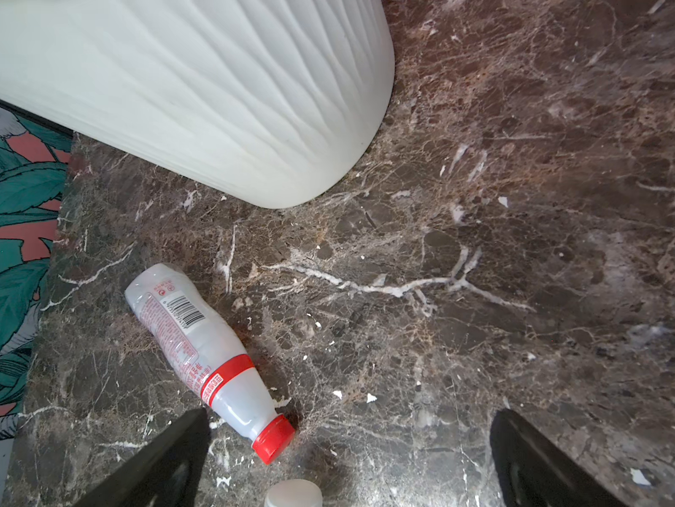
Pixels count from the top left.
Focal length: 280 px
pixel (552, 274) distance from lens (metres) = 0.17
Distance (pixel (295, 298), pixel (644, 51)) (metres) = 0.29
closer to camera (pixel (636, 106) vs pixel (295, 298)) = pixel (636, 106)
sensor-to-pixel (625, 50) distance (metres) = 0.18
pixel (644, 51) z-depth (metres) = 0.17
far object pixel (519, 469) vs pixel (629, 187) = pixel (629, 187)
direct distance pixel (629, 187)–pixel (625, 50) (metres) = 0.09
